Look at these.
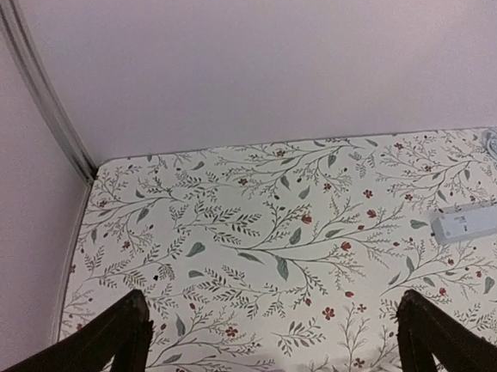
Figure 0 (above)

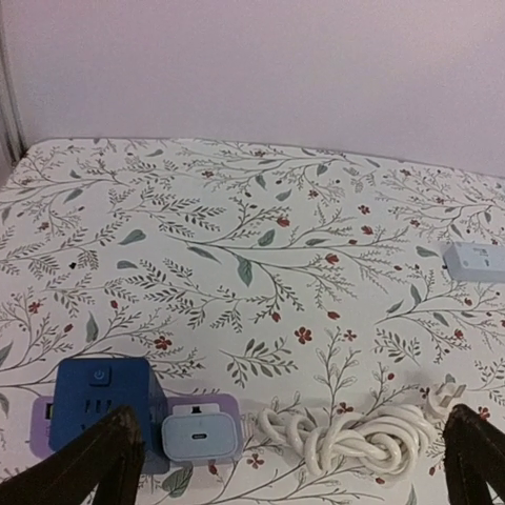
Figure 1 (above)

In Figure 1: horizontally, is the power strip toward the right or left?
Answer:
right
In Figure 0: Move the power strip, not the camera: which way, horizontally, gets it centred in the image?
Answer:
left
